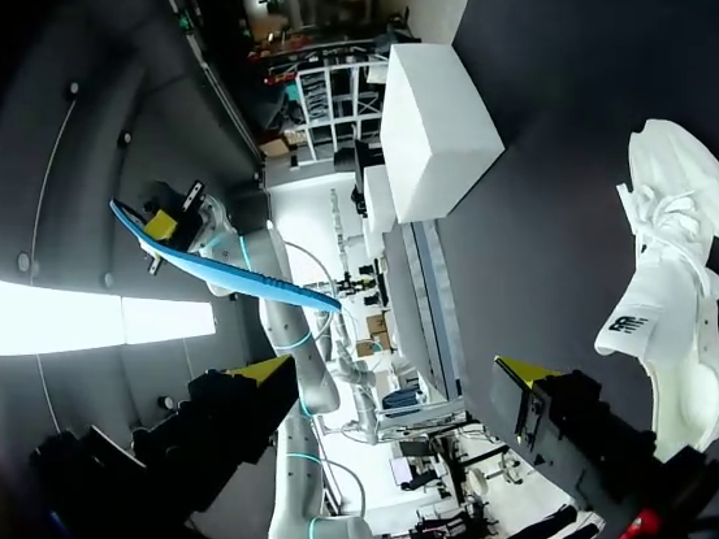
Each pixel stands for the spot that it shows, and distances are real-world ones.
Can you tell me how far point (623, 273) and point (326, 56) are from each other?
11.099 feet

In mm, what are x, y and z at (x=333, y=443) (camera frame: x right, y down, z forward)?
(-598, 3316, 4453)

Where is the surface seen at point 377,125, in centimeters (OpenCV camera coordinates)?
(26.4, -256.3, 437.8)

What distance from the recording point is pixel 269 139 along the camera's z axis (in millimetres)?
4154

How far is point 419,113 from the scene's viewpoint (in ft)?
1.286

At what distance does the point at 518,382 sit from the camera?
7.9 centimetres

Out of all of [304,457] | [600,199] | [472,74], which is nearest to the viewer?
[600,199]

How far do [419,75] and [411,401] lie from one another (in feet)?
11.287

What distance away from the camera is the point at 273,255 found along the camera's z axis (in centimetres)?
51.6

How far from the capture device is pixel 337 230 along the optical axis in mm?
4042

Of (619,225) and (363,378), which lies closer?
(619,225)

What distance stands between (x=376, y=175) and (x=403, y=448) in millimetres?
2067

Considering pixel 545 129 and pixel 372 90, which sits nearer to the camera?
pixel 545 129

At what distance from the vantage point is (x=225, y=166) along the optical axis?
4.151m

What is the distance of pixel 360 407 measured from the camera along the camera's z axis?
1721 mm

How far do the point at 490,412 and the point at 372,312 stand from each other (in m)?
3.813

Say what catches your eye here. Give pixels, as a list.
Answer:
- shoe [681,278]
- insole [220,268]

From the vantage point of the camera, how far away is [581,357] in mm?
282
